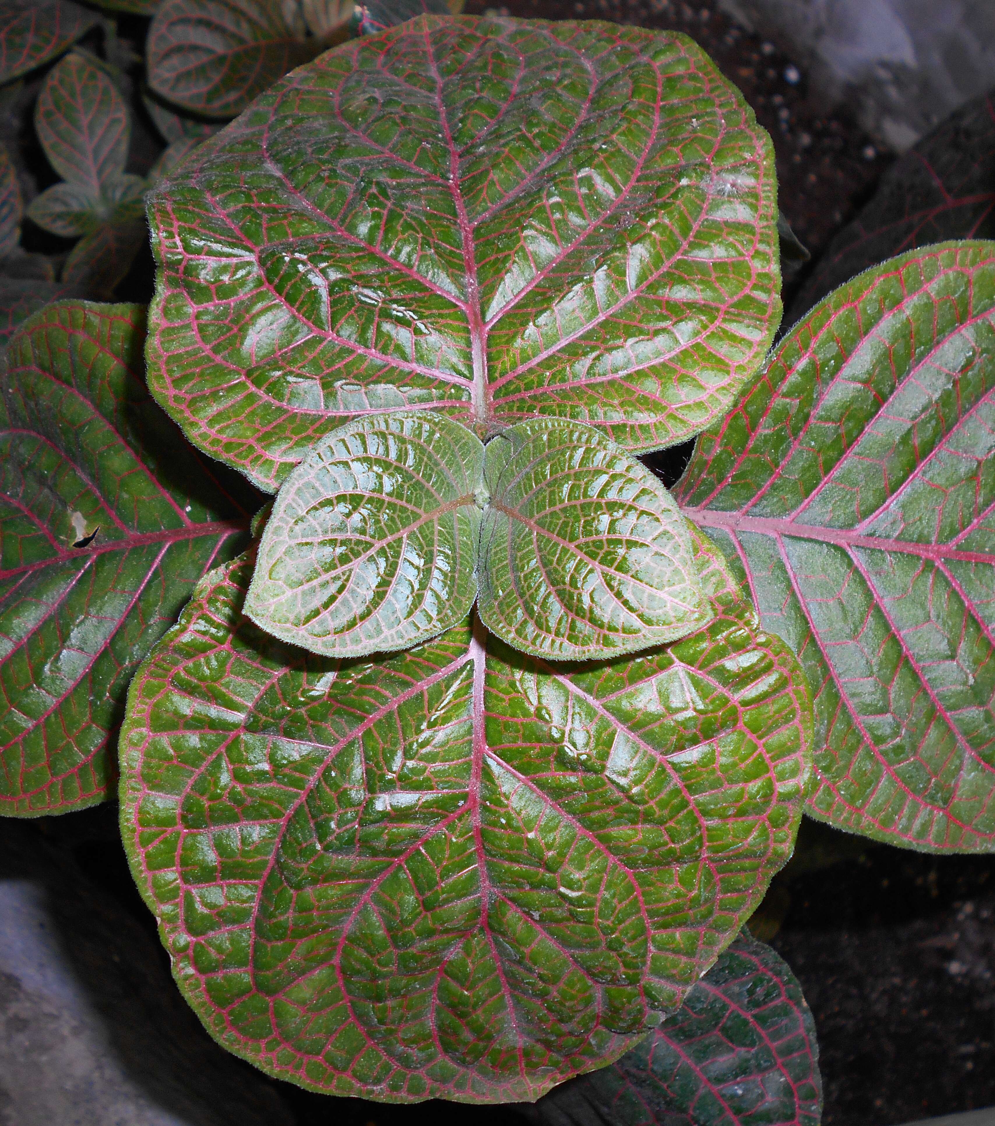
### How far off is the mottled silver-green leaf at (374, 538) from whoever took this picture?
11.7 cm.

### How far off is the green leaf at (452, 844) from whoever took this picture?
12.9 cm.

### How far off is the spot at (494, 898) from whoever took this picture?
13.1 cm.

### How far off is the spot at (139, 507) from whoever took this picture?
16.1 cm.

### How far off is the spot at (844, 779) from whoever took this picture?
15.0 cm.

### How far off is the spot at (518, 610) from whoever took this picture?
12.2 cm.

